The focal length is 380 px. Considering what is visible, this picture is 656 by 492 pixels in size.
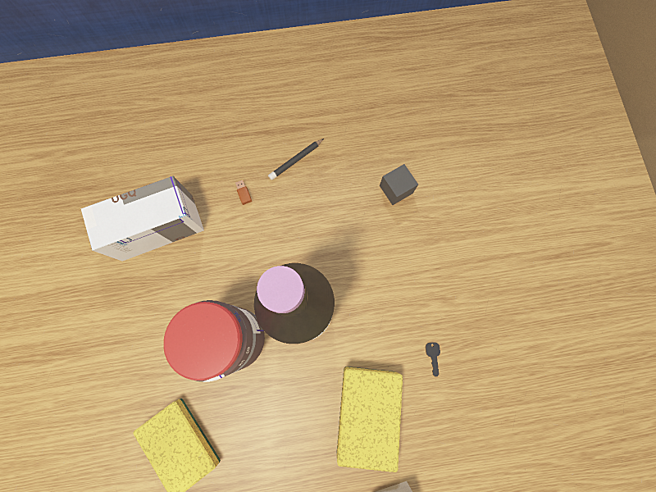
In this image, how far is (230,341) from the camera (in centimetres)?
39.0

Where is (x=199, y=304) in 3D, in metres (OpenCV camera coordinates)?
(-0.133, 0.061, 0.398)

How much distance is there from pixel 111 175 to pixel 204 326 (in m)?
0.341

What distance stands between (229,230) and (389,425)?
34.4cm

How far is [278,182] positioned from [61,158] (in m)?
0.337

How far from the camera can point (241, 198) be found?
571 mm

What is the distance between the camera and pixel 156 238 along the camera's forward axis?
52.6 centimetres

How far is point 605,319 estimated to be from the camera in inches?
21.40

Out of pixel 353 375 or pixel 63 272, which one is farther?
pixel 63 272

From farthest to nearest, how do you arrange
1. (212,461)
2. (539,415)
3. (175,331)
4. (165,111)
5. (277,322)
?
(165,111) → (539,415) → (212,461) → (175,331) → (277,322)

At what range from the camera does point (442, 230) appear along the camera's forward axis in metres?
0.571

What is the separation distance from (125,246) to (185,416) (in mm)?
236

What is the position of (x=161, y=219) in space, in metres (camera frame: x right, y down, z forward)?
(-0.214, -0.034, 0.494)

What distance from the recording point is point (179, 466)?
47.5 cm

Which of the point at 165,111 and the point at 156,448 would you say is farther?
the point at 165,111

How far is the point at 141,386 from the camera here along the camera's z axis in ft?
1.707

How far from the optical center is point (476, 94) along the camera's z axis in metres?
0.622
